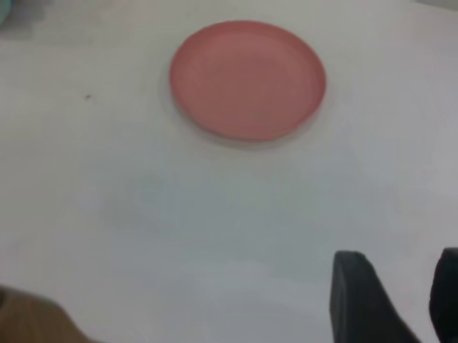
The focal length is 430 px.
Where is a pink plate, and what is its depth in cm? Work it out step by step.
Position in the image: (247, 80)
Endpoints: (169, 75), (325, 85)
Span in pixels = sqrt((325 - 169)**2 + (85 - 75)**2) = 156 px
Physical span ~ 20.3 cm
Distance = focal length * physical span / span in pixels = 430 * 20.3 / 156 = 56.0 cm
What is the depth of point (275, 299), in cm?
43.0
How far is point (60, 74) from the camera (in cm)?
56.7
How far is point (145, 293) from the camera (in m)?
0.426
